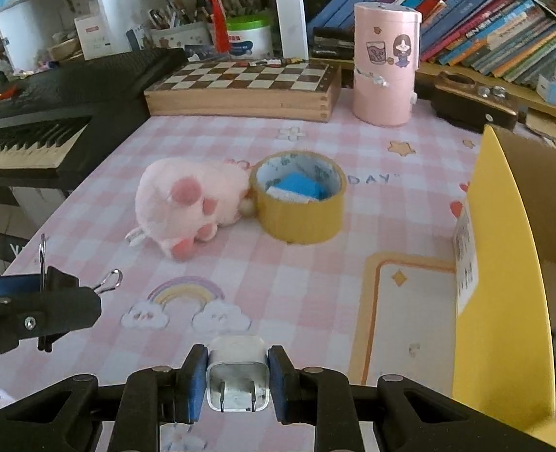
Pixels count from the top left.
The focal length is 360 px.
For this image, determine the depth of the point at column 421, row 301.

Close to 0.265 meters.

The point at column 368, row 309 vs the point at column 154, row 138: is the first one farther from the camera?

No.

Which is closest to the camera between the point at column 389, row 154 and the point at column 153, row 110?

The point at column 389, row 154 is closest.

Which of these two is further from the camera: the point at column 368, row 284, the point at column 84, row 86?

The point at column 84, row 86 is farther.

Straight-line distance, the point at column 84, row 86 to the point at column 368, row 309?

About 0.659 meters apart.

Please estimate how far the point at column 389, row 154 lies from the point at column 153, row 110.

0.366 meters or so.

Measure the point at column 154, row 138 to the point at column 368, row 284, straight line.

Looks like 0.365 meters.

